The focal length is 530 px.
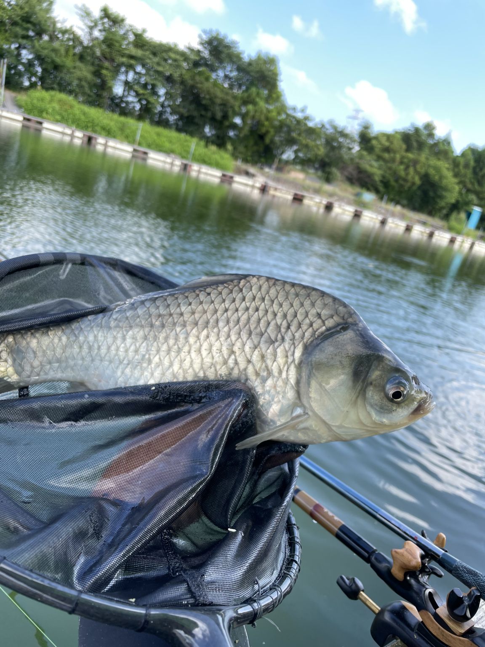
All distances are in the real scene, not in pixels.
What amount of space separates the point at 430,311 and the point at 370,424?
452 inches

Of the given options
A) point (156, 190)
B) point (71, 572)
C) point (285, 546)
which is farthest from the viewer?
point (156, 190)

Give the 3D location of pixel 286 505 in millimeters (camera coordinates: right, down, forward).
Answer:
(148, 619, 1788)

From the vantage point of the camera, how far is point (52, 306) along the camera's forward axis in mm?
2271

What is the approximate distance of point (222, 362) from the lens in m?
1.90

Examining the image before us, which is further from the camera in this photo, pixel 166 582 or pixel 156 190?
pixel 156 190

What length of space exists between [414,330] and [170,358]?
905cm

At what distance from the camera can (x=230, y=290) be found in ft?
6.45

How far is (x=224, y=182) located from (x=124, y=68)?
1541 cm

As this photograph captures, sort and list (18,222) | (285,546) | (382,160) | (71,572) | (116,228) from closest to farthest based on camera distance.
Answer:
(71,572)
(285,546)
(18,222)
(116,228)
(382,160)

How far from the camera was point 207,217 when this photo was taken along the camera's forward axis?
18.4 m

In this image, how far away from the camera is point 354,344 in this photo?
6.15 ft

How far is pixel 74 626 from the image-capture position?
6.59 feet

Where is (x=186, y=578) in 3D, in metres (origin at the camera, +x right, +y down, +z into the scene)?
(-0.15, 0.69, 1.42)

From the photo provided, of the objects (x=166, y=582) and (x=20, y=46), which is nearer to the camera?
(x=166, y=582)

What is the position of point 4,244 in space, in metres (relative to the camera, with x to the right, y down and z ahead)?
(-3.72, -1.23, 8.21)

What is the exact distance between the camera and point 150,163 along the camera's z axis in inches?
1489

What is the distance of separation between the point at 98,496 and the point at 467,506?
151 inches

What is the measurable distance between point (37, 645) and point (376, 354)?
163 cm

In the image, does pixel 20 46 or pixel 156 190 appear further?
pixel 20 46

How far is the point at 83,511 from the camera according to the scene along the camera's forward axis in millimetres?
1467

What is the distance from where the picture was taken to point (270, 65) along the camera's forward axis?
57.9 meters

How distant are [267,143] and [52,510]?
55576 mm
